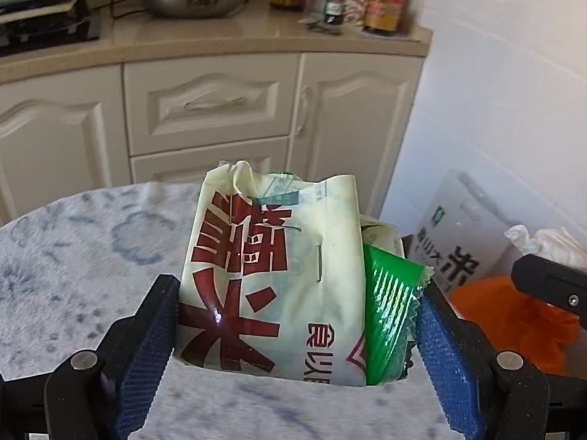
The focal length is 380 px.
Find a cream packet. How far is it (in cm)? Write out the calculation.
Position in the image: (275, 277)
Endpoints: (184, 260), (365, 283)
Apparent size = √((365 - 184)² + (283 - 260)²) = 182 px
Actual size ≈ 4.9 cm
Depth = focal length × actual size / apparent size = 380 × 4.9 / 182 = 10.2 cm
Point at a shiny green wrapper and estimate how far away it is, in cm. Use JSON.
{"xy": [389, 308], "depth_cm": 9.3}
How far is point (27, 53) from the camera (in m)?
0.575
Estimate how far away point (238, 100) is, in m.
0.809
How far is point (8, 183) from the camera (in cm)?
64.2
